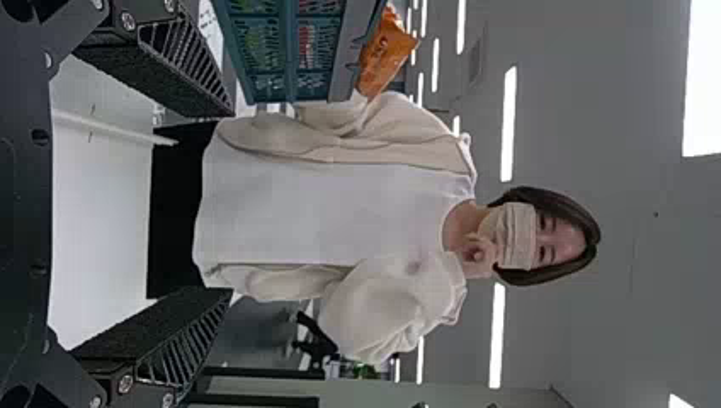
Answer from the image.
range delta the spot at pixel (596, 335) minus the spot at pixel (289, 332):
-11 feet
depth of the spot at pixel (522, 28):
13 feet
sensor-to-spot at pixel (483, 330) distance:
15 feet
